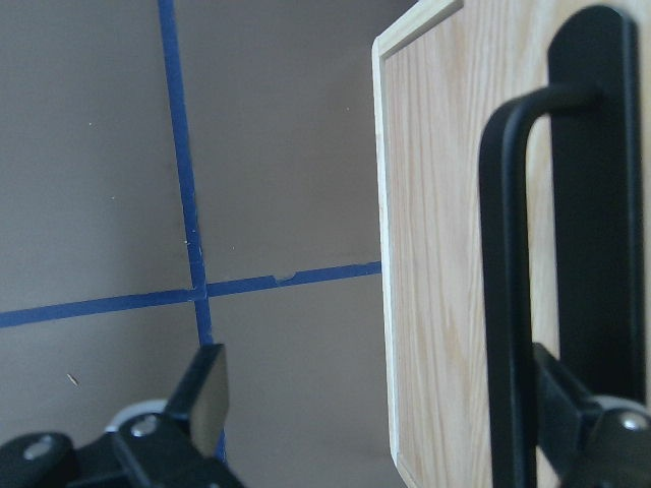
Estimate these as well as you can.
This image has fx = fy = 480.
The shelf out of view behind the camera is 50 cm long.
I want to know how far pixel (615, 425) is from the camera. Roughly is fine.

~4in.

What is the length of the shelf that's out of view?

The shelf is 50 cm long.

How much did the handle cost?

Can't tell from the photo.

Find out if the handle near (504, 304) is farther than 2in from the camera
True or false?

True.

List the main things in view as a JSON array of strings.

["black handle", "pale wooden panel", "grey-brown surface", "blue lines", "gripper fingers"]

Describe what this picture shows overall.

A close-up view from a gripper shows its dark fingers at the bottom corners, with a black bar handle on a pale wooden panel at the right. Behind the panel is a grey-brown surface crossed by blue lines, with a few small specks on it.

